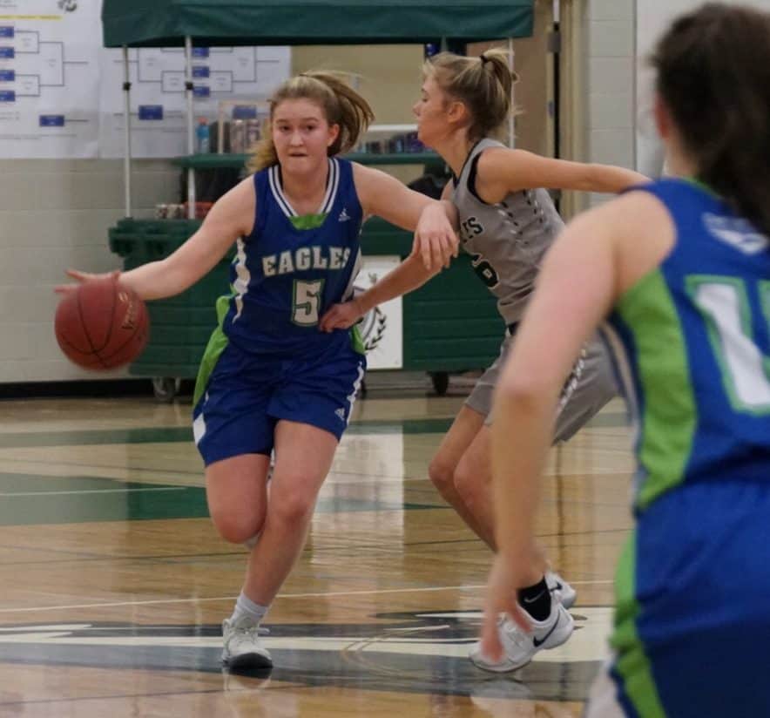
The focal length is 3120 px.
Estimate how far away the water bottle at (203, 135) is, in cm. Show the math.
Edges: (203, 117), (203, 153)
Physical size ~ 25.5 cm
Size in pixels = 153 - 117 = 36 px
Depth = focal length * physical size / size in pixels = 3120 * 25.5 / 36 = 2210.0 cm
